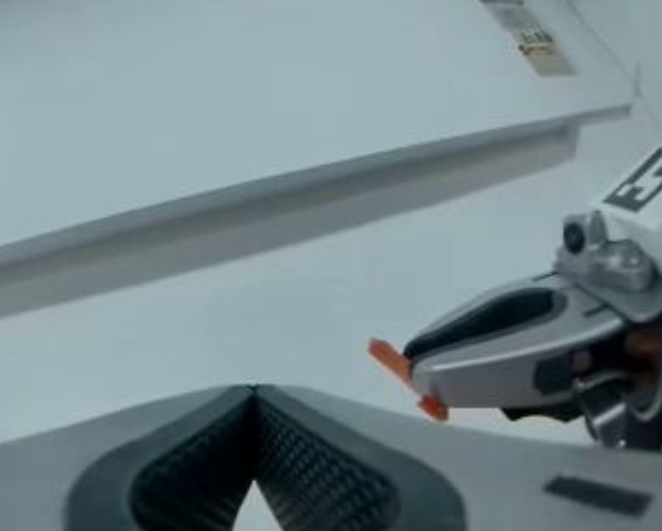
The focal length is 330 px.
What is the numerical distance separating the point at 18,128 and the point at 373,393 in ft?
4.20

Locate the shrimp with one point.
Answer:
(397, 376)

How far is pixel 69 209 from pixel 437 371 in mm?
855

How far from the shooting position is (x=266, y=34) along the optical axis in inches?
35.81

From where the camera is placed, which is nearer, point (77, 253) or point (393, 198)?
point (77, 253)

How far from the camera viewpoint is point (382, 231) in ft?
3.35

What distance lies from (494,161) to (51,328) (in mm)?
1583

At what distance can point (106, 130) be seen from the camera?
701 millimetres

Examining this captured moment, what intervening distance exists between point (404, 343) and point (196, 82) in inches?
38.14

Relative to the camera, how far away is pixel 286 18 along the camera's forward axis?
949 mm

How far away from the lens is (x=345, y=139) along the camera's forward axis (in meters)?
0.90

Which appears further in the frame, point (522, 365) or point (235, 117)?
point (235, 117)

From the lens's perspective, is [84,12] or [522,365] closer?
[522,365]

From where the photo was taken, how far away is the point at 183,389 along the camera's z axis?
0.79 meters

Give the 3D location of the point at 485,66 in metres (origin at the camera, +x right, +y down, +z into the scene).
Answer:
(0.645, -0.748, 1.161)

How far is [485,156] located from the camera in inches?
47.52

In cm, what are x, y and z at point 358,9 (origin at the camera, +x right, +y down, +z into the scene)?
(15.0, -94.9, 105.1)

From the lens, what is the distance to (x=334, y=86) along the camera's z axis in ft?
3.05
